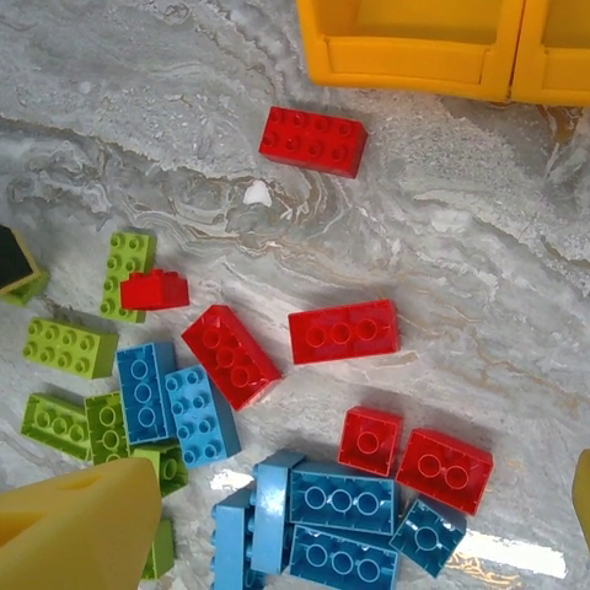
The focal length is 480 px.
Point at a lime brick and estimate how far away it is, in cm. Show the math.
Position in the image: (79, 350)
Endpoints: (64, 371), (74, 327)
Size in pixels = √((74 - 64)² + (371 - 327)²) = 45 px
Physical size ≈ 3.2 cm
Depth = focal length · physical size / size in pixels = 480 · 3.2 / 45 = 34.1 cm
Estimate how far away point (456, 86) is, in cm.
27.1
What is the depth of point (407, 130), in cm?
30.8
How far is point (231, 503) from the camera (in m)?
0.295
